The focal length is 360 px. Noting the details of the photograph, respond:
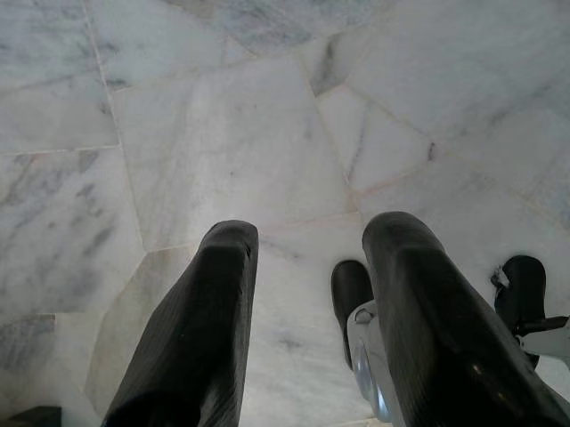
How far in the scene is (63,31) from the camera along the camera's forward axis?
0.713 m

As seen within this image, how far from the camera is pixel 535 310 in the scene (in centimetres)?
59.3

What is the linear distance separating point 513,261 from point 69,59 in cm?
90.3

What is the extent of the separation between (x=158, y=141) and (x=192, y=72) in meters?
0.146

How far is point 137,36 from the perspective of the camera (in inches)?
27.45

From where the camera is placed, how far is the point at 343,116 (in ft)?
2.142

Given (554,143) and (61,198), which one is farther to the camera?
(61,198)

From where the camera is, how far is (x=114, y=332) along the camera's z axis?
671mm

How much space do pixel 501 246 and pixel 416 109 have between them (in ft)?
0.914

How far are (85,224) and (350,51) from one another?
59.0 cm

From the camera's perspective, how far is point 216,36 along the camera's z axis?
68.2cm

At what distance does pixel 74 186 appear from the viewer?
2.274ft

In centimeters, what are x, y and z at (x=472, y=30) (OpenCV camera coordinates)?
(32.8, -32.7, 64.3)

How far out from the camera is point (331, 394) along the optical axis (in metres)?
0.625

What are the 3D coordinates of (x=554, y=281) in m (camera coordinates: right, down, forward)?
(0.448, 0.113, 0.609)

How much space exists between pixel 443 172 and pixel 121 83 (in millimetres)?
621

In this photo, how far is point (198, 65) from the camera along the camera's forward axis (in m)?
0.683

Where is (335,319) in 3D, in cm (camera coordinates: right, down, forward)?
(8.2, 18.4, 63.2)

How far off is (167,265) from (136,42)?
433 mm
